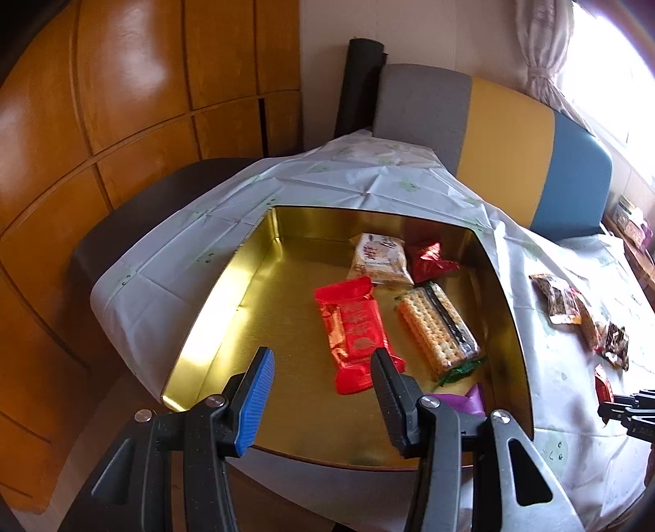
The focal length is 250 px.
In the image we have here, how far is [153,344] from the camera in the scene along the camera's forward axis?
9.22 inches

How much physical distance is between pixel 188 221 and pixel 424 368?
0.439 meters

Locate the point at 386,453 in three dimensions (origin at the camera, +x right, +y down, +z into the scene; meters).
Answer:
(0.052, 0.133, 0.163)

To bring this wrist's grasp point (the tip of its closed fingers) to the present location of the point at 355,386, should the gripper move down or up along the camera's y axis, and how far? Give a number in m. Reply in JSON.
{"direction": "down", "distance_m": 0.049}

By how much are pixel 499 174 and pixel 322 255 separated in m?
0.899

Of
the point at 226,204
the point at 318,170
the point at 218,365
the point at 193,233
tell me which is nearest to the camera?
the point at 218,365

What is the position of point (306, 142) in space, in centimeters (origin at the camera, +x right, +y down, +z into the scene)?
(-9.7, -87.3, 135.2)

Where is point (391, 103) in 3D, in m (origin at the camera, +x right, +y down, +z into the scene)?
(0.284, -0.745, 0.804)

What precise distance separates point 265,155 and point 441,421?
128.6 cm

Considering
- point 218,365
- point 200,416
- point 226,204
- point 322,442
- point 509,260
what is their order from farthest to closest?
point 226,204, point 509,260, point 218,365, point 322,442, point 200,416

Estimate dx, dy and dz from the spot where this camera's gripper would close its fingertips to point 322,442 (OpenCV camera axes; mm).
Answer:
(1, 91, 42)

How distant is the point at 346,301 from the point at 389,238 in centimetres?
11.4

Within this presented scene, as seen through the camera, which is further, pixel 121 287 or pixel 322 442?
pixel 121 287

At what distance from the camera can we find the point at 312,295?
0.278m

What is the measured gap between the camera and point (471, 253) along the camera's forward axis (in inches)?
11.26

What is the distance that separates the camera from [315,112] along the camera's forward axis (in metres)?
1.201

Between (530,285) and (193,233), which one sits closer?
(530,285)

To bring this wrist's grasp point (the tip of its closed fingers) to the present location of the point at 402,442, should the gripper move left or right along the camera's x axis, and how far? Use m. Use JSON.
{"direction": "right", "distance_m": 0.025}

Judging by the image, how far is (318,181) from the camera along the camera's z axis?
48.1 centimetres

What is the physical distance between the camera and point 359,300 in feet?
0.825

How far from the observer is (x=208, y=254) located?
0.337 m

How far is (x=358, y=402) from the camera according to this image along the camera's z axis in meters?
0.195

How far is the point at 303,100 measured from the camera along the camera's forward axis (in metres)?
1.171

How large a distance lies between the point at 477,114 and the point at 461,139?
0.449 ft

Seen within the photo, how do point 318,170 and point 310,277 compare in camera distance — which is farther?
point 318,170

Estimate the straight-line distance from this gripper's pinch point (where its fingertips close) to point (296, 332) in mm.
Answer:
119

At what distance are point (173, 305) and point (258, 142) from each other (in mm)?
1029
